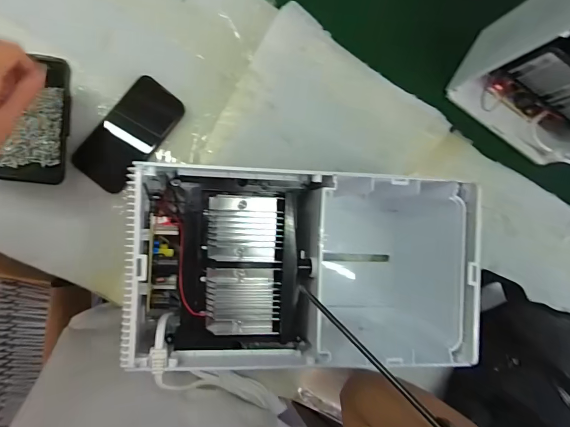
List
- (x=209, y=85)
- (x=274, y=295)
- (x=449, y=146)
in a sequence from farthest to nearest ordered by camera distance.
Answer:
(x=449, y=146), (x=209, y=85), (x=274, y=295)

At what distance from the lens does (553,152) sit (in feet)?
2.06

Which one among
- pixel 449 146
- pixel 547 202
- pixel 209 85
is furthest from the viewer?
pixel 547 202

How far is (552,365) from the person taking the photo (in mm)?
557

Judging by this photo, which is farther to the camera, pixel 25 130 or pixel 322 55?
pixel 322 55

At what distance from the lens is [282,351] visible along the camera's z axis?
40.5 cm

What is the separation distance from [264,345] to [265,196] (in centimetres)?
16.0

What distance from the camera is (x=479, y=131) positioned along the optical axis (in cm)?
64.5

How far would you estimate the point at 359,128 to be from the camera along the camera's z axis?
542 millimetres

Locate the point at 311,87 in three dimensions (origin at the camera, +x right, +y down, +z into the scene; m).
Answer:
(0.036, -0.175, 0.522)

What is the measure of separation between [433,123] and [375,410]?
1.258 ft

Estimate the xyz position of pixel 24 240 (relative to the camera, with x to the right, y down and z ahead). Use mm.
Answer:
(-329, 34, 442)

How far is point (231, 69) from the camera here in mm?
521

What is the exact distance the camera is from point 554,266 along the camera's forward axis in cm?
66.7

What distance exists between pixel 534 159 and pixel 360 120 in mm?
319

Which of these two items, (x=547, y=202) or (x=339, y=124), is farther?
(x=547, y=202)

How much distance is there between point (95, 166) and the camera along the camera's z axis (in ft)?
1.52

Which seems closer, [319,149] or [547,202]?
[319,149]

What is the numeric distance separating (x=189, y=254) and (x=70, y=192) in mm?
206

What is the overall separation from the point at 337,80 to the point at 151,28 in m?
0.27

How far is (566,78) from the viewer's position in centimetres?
49.8

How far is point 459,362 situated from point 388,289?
13.4 centimetres

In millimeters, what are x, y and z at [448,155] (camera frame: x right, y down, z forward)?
(237, -85, 572)
